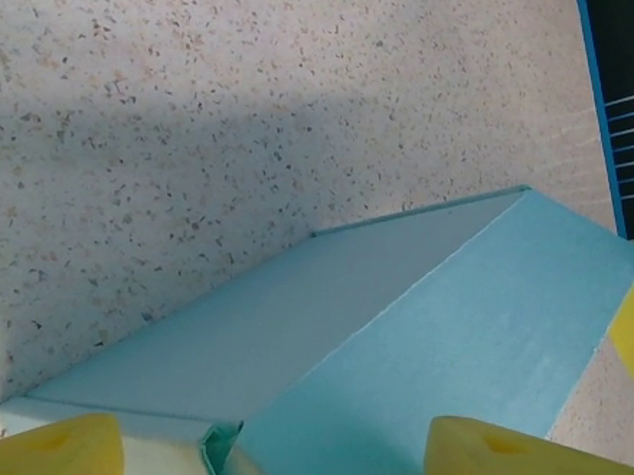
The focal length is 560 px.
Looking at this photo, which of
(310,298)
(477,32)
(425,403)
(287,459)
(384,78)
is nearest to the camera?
(287,459)

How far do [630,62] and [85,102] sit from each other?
67.0 centimetres

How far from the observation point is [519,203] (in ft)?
0.597

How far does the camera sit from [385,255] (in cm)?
17.5

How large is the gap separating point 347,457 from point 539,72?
0.502m

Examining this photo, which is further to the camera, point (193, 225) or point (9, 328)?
point (193, 225)

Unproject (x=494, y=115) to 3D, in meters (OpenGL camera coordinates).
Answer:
(0.133, 0.091, -0.434)

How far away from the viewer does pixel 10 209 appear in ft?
0.539

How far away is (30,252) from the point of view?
16.7 centimetres

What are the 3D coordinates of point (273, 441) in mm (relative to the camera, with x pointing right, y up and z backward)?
(-7, -34, -92)

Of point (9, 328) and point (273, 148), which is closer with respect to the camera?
point (9, 328)

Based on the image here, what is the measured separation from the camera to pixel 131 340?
0.180 meters

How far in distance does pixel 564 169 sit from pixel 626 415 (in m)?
0.241

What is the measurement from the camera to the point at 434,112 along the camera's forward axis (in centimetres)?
36.6

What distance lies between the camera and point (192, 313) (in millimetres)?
190

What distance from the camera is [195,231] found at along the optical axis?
21.5cm

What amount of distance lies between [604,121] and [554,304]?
598 millimetres

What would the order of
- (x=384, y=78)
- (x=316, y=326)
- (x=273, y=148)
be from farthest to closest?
(x=384, y=78)
(x=273, y=148)
(x=316, y=326)

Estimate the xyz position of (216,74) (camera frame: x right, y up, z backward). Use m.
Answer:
(-0.043, 0.069, -0.235)

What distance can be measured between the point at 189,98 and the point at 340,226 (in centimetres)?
8.8

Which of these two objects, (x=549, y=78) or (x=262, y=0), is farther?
(x=549, y=78)

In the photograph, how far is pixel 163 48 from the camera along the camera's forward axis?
216 mm

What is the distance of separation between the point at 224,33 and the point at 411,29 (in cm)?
16.3
